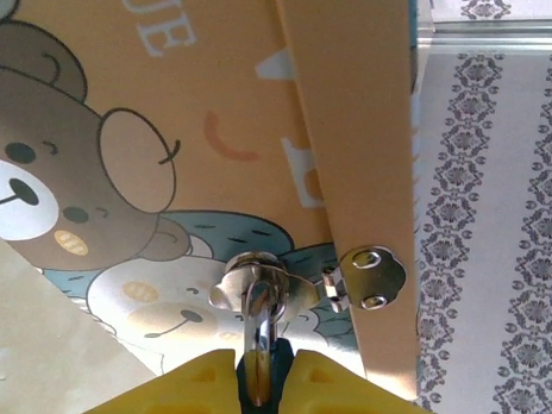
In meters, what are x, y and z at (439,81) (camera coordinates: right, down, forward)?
(0.272, -0.209, 0.791)

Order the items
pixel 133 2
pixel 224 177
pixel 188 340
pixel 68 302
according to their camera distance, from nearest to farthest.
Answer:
pixel 133 2
pixel 224 177
pixel 188 340
pixel 68 302

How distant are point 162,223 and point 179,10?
4.2 centimetres

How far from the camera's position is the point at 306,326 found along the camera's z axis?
11.2 cm

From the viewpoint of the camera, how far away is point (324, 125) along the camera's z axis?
0.06 metres

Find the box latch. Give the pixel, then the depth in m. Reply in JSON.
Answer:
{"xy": [370, 276], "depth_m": 0.087}

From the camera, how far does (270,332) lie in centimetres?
8.2

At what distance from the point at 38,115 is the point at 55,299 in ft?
0.36

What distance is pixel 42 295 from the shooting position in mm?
156

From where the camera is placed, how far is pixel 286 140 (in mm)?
68

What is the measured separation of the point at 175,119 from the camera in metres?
0.07

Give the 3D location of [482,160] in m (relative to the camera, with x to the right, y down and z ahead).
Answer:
(0.317, -0.072, 0.731)

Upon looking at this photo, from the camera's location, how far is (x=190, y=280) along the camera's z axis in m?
0.10

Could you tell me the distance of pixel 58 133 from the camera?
2.83 inches

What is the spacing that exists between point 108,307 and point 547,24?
2.685ft

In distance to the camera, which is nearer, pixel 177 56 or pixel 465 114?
pixel 177 56

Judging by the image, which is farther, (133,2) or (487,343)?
(487,343)
